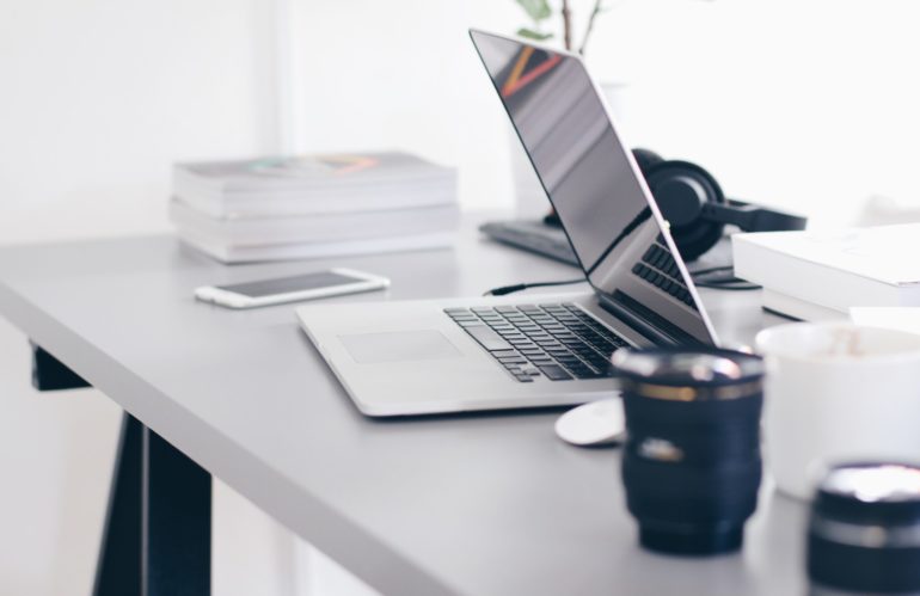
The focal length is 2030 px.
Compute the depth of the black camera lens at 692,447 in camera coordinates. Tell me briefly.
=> The depth is 0.98 meters.
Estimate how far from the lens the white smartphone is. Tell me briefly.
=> Its depth is about 1.60 meters.
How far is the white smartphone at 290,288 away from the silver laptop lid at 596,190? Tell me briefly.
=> The distance is about 0.34 meters.
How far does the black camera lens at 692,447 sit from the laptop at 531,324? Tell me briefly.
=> It comes to 0.44 meters.
